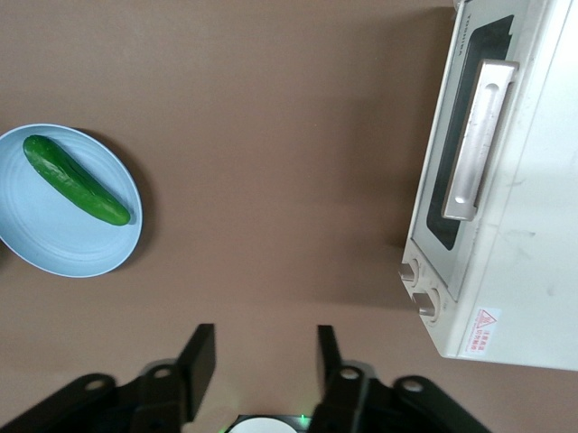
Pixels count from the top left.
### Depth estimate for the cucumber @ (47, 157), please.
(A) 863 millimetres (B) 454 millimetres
B

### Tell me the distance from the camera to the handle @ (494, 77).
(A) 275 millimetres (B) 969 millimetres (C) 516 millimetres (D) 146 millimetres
A

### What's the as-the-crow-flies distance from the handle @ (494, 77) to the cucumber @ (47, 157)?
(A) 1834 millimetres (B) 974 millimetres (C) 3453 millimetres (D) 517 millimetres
D

